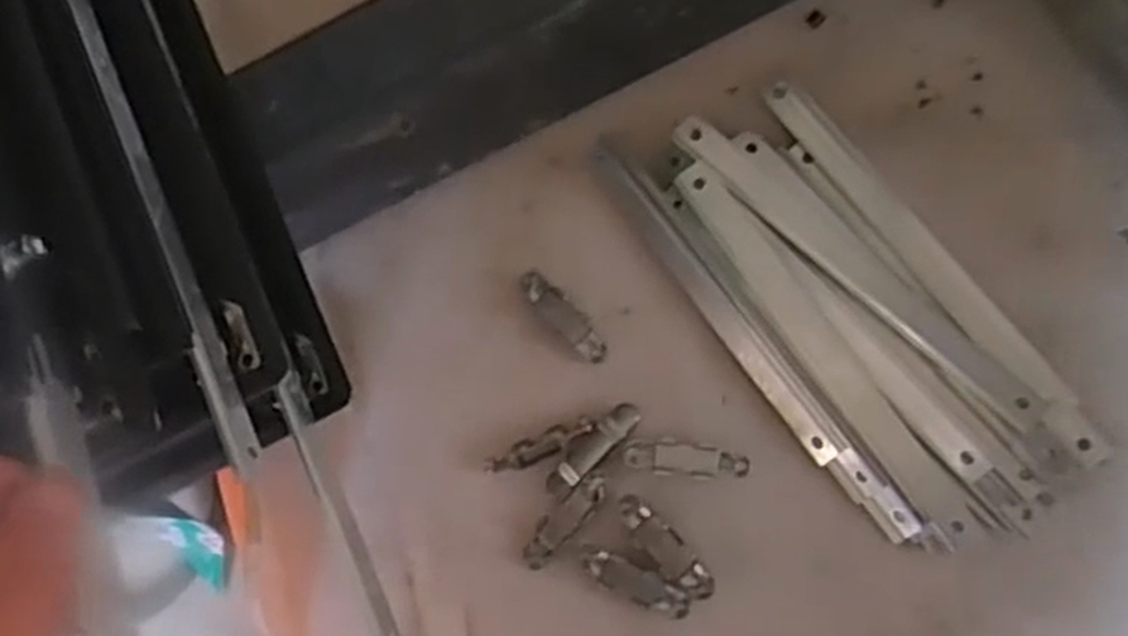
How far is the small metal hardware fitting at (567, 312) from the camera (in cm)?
51.2
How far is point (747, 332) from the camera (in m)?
0.49
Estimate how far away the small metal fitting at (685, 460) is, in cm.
47.6
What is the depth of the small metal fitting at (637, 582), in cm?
48.4
